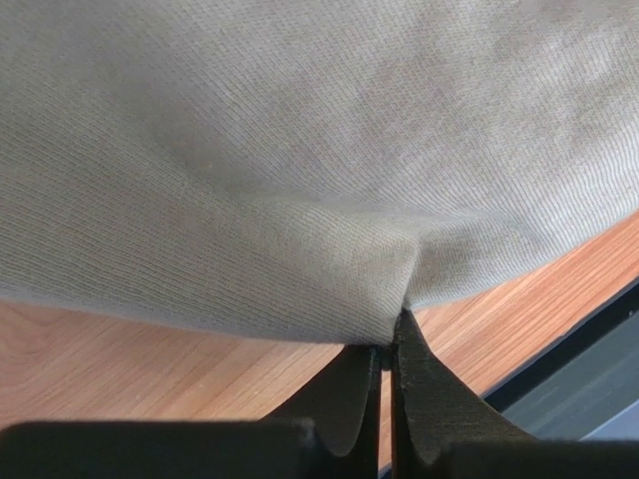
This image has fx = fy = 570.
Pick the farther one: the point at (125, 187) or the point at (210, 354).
The point at (210, 354).
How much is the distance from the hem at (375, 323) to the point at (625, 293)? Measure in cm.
Roughly 13.0 cm.
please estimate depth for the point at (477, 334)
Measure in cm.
Roughly 18.1 cm.
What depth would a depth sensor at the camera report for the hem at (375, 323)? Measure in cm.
Roughly 12.5 cm.
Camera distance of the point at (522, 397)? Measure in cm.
Roughly 24.2 cm.
